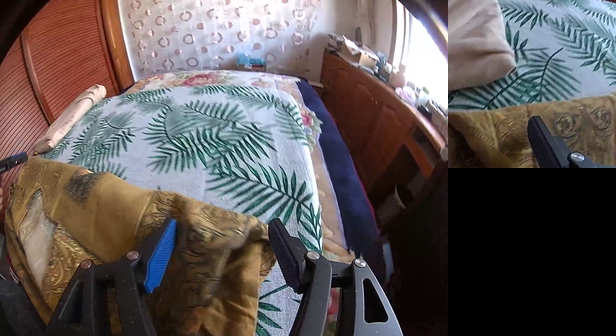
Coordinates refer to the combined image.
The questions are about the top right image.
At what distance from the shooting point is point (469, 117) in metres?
0.125

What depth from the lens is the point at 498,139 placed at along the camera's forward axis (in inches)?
4.73

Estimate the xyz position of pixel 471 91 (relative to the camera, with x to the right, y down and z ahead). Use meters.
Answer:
(-0.055, 0.007, 0.169)

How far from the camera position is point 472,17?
0.647 ft

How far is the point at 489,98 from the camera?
171 millimetres

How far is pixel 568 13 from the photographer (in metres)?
0.328

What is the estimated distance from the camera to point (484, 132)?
12.0 cm

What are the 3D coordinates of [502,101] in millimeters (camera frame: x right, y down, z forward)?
(-27, 16, 173)

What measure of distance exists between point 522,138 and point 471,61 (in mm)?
82

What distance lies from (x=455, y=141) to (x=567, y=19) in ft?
0.882

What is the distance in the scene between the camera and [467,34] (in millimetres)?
175

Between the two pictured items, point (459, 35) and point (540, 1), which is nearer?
point (459, 35)

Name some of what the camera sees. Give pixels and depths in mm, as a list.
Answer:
- bed (586,38): 290 mm
- gold patterned garment (586,142): 150 mm

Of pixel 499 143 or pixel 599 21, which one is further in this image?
pixel 599 21

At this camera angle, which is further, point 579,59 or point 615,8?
point 615,8

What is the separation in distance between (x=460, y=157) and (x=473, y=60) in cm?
8.5

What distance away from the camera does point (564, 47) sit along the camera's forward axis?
0.833 ft

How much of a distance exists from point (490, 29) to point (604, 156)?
168 mm
